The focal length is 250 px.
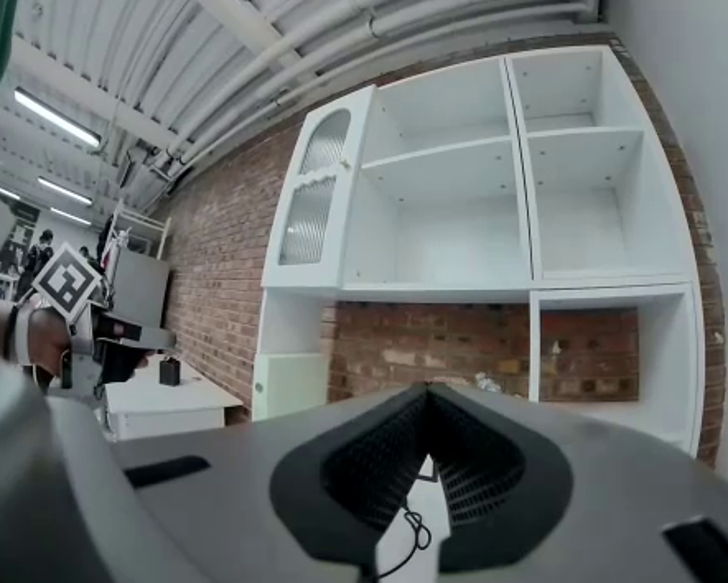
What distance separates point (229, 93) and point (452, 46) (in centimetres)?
152.0

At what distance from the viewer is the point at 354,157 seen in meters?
0.611

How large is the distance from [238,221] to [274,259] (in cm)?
119.4

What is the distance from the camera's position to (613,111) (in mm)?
319

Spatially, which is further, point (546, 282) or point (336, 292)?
point (336, 292)

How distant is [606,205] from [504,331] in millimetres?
466

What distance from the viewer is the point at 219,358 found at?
1506 millimetres

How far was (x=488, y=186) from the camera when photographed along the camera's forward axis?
582 millimetres

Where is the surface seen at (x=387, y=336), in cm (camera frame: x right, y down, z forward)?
(7.9, 15.6, 85.1)

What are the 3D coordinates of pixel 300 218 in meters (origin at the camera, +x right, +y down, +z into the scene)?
(-0.186, -0.205, 0.703)

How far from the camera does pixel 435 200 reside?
2.310 ft

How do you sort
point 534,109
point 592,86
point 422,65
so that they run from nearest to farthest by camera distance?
1. point 592,86
2. point 534,109
3. point 422,65

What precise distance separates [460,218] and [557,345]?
0.464 meters

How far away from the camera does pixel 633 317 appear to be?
41.6 centimetres

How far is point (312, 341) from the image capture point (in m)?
0.895

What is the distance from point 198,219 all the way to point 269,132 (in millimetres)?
1080

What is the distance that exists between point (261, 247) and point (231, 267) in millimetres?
339

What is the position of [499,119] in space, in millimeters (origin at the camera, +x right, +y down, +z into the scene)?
(428, -579, 627)

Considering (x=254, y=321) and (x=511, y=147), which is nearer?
(x=511, y=147)

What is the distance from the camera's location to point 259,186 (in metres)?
1.601

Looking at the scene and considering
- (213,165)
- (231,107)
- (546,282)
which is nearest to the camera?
(546,282)

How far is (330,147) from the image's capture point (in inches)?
27.35

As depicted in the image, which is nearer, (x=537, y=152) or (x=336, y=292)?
(x=537, y=152)
